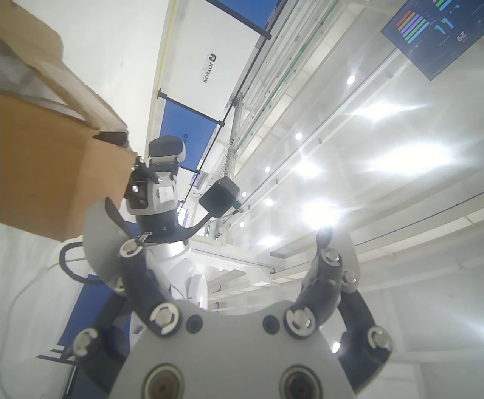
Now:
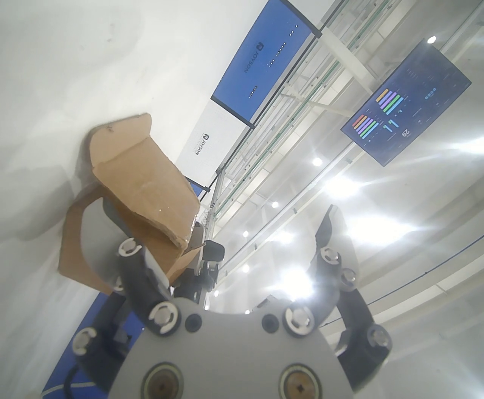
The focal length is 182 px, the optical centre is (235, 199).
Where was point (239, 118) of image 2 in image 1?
[250, 25]
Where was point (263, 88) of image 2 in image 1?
out of view
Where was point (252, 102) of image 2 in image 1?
[266, 1]
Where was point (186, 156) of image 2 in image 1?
[192, 85]
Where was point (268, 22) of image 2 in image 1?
out of view
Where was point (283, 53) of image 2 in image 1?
out of view
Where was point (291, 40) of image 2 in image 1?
out of view
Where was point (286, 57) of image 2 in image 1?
out of view
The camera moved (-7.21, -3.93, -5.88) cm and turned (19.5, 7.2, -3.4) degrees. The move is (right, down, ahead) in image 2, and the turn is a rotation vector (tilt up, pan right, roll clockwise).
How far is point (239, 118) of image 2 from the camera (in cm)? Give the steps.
Same point in image 1: (250, 25)
Lens distortion: too large to triangulate
Estimated depth ≈ 291.1 cm
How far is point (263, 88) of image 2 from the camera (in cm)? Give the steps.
Same point in image 1: out of view, so can't triangulate
Estimated depth ≈ 266.8 cm
